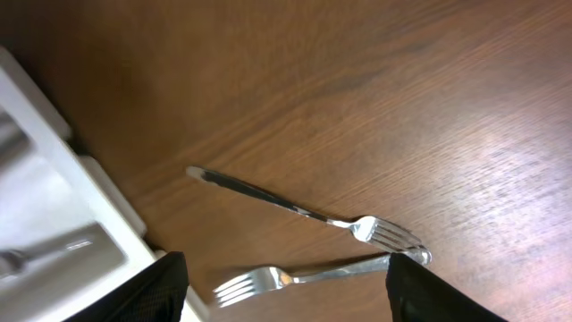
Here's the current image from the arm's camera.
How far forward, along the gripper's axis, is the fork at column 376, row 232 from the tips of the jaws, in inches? Projected onto the approach axis, the distance from the fingertips to the fork at column 376, row 232 comes to 5.0 in.
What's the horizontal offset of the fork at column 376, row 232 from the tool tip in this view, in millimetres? The lateral move that lines the hand up with the fork at column 376, row 232 is 79 mm to the right.
